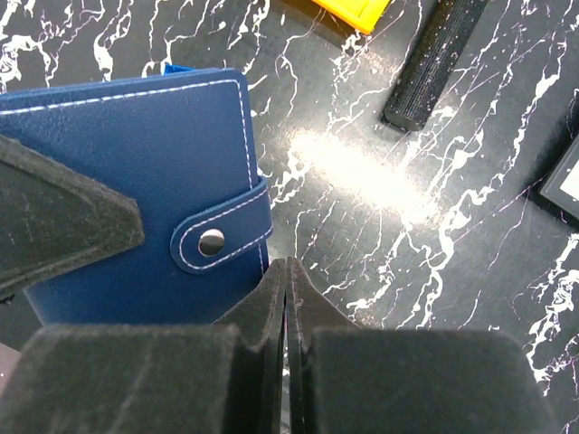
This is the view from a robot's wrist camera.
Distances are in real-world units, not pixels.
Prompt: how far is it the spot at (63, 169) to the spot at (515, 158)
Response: Around 15.4 inches, point to point.

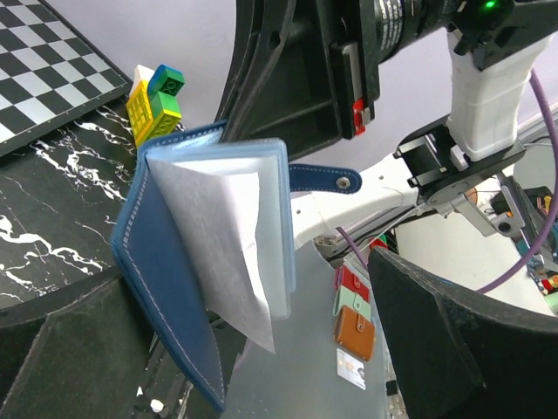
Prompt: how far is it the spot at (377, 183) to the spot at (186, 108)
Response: Around 17.4 inches, point to point.

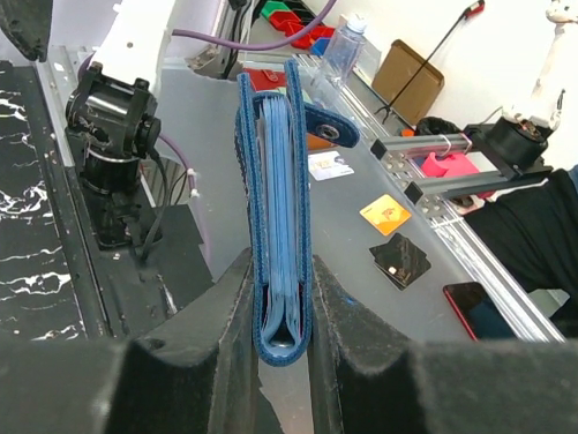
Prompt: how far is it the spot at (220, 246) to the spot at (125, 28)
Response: Around 10.2 inches, point to point.

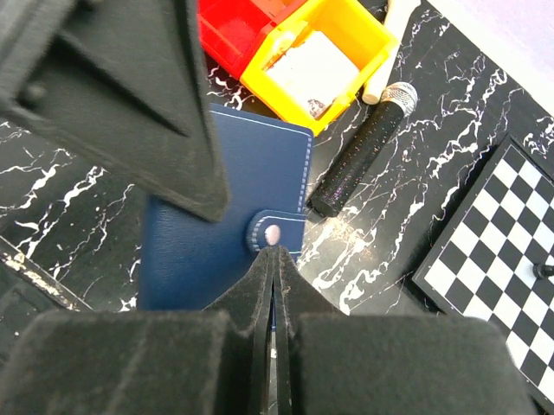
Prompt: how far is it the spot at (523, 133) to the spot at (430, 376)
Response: Around 27.7 inches, point to point.

